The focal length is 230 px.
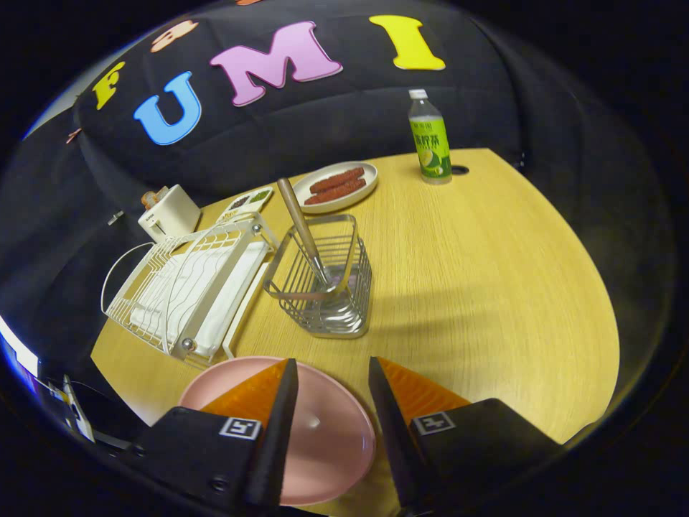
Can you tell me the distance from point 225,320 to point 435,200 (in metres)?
0.379

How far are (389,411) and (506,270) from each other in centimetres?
23.0

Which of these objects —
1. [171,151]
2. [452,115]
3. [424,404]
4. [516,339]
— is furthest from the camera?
[171,151]

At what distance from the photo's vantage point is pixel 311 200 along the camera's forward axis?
1.438ft

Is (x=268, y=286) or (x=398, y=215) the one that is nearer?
(x=268, y=286)

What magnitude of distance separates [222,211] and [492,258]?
704 millimetres

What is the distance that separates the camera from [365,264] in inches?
10.05

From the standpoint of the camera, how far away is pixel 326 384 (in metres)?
0.174

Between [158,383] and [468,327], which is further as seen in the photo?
[158,383]

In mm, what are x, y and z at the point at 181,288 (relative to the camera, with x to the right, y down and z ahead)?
(-347, 70, 412)

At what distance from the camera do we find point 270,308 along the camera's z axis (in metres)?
0.298

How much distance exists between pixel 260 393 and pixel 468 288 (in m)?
0.228

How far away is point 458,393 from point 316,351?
0.507 feet

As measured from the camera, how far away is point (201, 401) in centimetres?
17.1

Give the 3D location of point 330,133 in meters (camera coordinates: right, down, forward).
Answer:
(-0.034, -0.406, 0.577)

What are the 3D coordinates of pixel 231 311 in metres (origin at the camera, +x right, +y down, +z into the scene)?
(-0.154, 0.083, 0.287)

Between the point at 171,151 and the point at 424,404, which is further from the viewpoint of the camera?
the point at 171,151

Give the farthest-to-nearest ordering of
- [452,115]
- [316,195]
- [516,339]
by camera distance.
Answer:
[452,115], [316,195], [516,339]

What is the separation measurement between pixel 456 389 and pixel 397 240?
0.225 metres

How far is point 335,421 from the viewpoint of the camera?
0.158 metres

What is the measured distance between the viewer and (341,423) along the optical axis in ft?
0.501

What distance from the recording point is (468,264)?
0.822ft

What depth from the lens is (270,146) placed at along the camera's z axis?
2.012 ft
